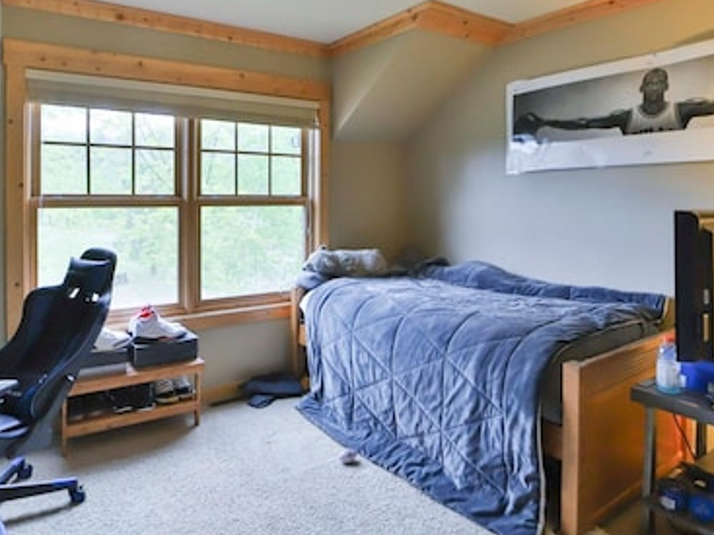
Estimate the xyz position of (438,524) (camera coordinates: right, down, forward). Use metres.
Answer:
(0.31, 1.00, 2.24)

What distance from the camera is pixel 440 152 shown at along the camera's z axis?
4058 millimetres

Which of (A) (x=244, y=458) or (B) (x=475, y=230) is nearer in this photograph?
(A) (x=244, y=458)

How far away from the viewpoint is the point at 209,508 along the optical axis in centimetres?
229

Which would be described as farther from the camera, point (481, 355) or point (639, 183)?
point (639, 183)

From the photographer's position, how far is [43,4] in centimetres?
277

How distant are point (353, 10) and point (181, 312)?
80.9 inches

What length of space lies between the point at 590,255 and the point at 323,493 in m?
1.95

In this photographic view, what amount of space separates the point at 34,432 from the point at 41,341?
0.53 metres

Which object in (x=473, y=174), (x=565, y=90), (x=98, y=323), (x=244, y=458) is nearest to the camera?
(x=98, y=323)

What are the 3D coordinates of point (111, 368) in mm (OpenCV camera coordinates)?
(-1277, 523, 2874)

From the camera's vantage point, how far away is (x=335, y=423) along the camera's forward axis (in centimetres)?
314

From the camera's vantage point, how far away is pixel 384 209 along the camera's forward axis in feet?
14.0

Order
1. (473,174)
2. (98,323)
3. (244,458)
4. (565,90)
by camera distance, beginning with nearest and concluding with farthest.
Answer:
(98,323)
(244,458)
(565,90)
(473,174)

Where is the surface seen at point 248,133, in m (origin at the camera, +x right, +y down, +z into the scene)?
(-0.73, -0.90, 3.67)

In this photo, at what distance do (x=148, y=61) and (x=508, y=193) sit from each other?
233 centimetres

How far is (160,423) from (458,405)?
66.4 inches

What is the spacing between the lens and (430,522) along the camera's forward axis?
225cm

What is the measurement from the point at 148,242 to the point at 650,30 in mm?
2976

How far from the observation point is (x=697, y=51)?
2.72m

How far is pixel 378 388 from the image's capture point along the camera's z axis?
287 centimetres

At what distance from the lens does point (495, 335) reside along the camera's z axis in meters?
2.37

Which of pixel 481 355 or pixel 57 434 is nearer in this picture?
pixel 481 355
